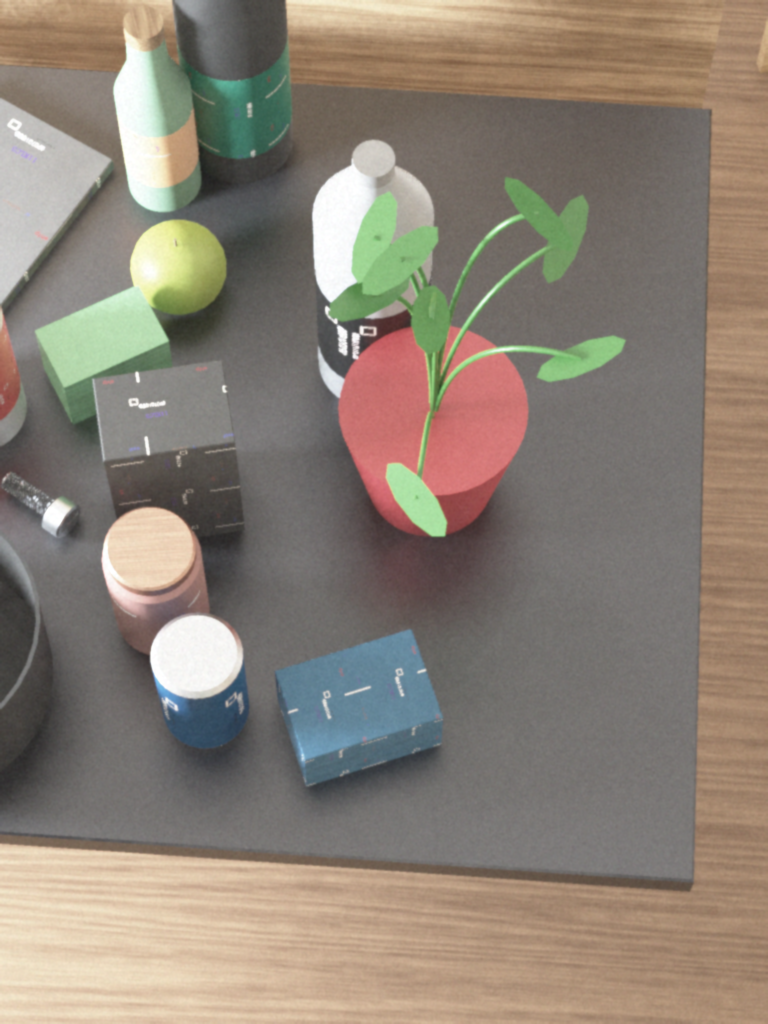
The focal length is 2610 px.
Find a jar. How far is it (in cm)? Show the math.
Position in the image: (153, 573)
Opposite edges: (139, 508), (167, 623)
Size in pixels = √((167 - 139)² + (623 - 508)²) = 118 px
True size ≈ 9.0 cm
Distance = focal length · true size / size in pixels = 2610 · 9.0 / 118 = 199.1 cm
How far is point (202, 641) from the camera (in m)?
1.89
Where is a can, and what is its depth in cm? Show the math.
Position in the image: (201, 680)
Opposite edges: (157, 686), (245, 674)
Size in pixels = √((245 - 157)² + (686 - 674)²) = 89 px
True size ≈ 6.4 cm
Distance = focal length · true size / size in pixels = 2610 · 6.4 / 89 = 187.7 cm
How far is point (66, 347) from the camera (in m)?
2.04
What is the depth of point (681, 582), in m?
2.04
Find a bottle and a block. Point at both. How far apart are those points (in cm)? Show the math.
Bottle: at (156, 117), depth ≈ 203.7 cm
Block: at (101, 348), depth ≈ 204.1 cm
Difference in the image plane ≈ 18.5 cm
Depth difference = 204.1 - 203.7 = 0.4 cm
Total distance = √(difference in the image plane² + depth difference²) = √(18.5² + 0.4²) = 18.5 cm
